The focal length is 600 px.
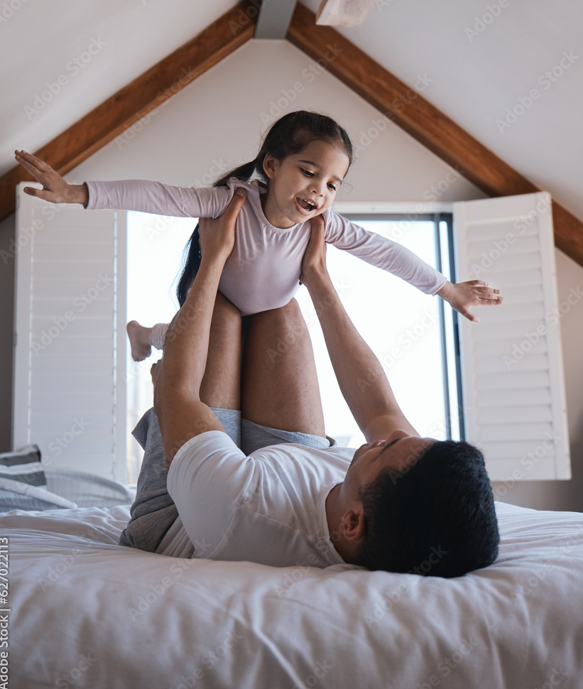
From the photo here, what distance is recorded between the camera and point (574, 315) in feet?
11.6

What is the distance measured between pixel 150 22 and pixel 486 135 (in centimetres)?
185

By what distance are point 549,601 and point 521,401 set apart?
8.90 feet

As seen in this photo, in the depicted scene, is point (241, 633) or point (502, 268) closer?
point (241, 633)

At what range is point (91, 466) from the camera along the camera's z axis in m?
2.95

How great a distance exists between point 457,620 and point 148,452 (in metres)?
0.80

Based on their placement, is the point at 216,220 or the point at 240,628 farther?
the point at 216,220

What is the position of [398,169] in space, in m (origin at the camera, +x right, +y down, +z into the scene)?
(0.64, -1.05, 3.59)

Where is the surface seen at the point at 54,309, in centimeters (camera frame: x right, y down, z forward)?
(-122, -18, 306)

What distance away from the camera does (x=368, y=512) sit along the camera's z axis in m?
0.81

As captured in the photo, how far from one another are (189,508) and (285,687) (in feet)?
1.08

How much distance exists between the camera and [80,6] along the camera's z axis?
7.31ft

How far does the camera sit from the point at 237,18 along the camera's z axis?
3350 mm

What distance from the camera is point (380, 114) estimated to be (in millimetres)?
3641

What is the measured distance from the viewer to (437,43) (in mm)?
2989

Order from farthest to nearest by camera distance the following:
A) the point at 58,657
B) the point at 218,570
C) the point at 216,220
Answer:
the point at 216,220 → the point at 218,570 → the point at 58,657

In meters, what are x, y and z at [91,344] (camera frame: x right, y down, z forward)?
(-1.04, 0.00, 3.08)

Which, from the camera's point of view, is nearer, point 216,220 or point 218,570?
point 218,570

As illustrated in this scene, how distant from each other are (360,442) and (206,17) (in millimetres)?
2522

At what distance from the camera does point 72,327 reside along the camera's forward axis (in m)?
3.07

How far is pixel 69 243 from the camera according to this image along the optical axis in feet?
10.1

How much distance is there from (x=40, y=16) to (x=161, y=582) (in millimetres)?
2125

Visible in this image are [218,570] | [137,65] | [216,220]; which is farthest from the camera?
[137,65]
